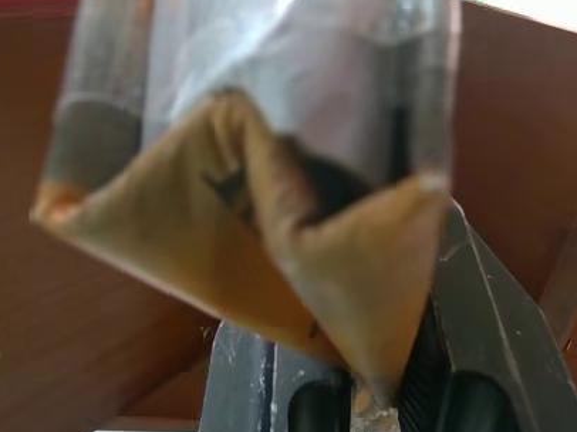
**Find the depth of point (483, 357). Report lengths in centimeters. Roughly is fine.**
6 centimeters.

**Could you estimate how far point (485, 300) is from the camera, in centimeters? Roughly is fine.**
7 centimeters.

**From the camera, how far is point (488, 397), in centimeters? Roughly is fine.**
6 centimeters.

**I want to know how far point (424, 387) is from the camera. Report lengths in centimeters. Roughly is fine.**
7 centimeters.

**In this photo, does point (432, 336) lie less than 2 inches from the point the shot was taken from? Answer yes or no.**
No.

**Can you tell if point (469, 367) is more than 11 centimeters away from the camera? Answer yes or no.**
No.

